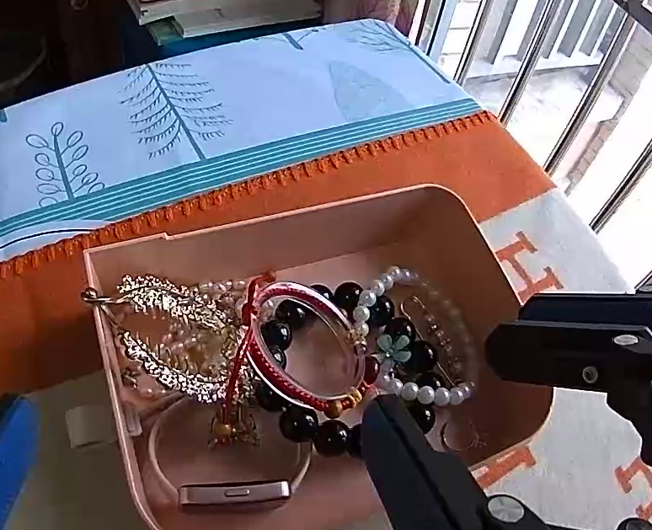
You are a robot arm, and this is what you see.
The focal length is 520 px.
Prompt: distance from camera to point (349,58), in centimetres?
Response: roughly 38.3 centimetres

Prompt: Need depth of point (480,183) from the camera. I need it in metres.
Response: roughly 0.328 metres

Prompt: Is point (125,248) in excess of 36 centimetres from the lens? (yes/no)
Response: no

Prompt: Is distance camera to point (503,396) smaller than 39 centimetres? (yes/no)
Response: yes

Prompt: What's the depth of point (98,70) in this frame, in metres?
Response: roughly 0.942 metres

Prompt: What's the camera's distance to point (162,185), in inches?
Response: roughly 11.1 inches

